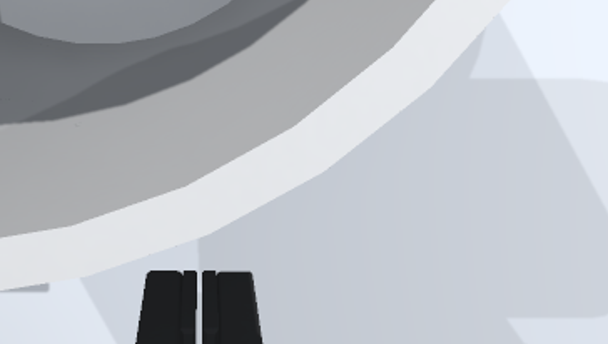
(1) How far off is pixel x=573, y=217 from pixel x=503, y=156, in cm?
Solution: 1.8
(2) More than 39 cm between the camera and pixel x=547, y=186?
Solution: no
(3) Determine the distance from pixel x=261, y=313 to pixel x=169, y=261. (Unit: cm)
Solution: 2.0
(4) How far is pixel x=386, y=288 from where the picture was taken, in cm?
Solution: 17.5
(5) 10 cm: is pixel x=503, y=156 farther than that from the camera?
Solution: yes
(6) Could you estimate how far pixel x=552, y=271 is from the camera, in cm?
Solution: 17.8
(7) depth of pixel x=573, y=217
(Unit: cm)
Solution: 17.6
